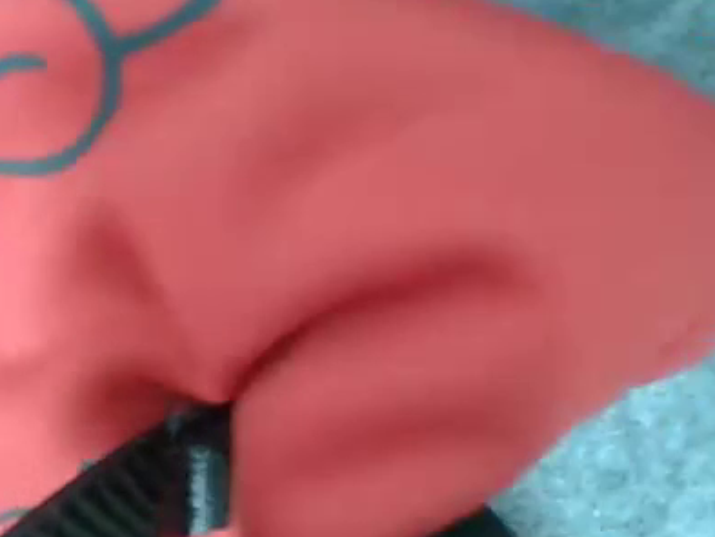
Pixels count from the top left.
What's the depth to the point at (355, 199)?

~4.1 inches

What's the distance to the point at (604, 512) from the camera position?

~4.9 inches

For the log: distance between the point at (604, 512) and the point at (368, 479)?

~1.6 inches

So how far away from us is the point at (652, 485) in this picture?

~4.8 inches

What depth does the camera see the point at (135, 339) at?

~4.6 inches

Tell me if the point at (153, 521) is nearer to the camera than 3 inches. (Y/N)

N

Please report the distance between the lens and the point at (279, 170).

~4.1 inches

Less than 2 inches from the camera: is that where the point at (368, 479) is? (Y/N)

N

